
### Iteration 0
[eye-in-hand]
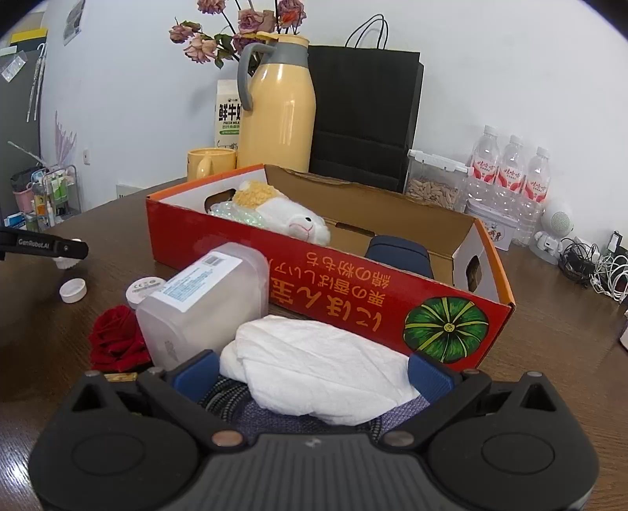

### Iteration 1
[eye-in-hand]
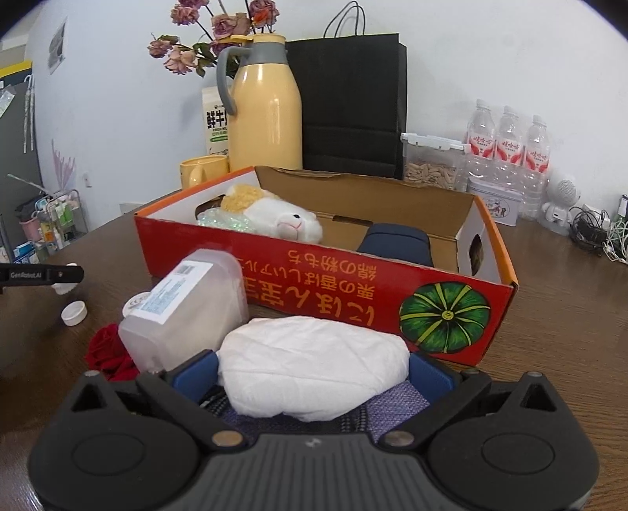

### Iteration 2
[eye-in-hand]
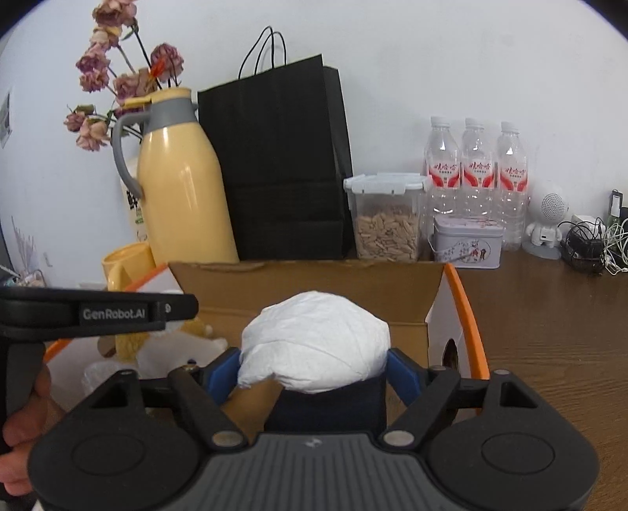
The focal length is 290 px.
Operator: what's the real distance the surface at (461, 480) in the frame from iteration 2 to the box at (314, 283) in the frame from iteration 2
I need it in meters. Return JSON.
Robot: {"value_m": 0.264}
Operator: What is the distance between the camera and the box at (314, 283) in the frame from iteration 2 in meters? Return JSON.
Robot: {"value_m": 0.300}
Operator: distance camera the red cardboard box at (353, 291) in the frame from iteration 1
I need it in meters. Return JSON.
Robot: {"value_m": 0.191}
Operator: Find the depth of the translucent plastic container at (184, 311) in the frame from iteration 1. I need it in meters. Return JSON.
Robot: {"value_m": 0.145}
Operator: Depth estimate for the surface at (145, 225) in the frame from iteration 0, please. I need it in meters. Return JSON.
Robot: {"value_m": 0.368}
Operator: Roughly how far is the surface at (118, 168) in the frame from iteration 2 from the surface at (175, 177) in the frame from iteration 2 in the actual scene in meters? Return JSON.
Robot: {"value_m": 0.088}
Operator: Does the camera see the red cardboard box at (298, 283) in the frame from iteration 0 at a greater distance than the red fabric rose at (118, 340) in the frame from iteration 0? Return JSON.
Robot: {"value": true}
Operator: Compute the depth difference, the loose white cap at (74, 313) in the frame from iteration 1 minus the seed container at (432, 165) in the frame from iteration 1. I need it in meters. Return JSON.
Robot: {"value_m": -0.245}
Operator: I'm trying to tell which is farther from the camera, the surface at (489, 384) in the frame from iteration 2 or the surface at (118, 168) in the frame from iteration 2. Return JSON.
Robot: {"value": "surface at (118, 168) in the frame from iteration 2"}
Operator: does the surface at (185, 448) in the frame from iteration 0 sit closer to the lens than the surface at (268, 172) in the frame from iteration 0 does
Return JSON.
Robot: {"value": true}
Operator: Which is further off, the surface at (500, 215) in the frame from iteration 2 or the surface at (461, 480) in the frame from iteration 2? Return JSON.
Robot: {"value": "surface at (500, 215) in the frame from iteration 2"}
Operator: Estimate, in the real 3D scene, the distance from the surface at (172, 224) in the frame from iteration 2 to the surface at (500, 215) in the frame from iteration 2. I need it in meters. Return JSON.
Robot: {"value_m": 0.522}
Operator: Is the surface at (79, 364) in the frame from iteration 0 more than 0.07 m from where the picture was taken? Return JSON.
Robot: {"value": true}
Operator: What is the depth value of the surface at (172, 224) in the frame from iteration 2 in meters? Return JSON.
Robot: {"value_m": 0.379}
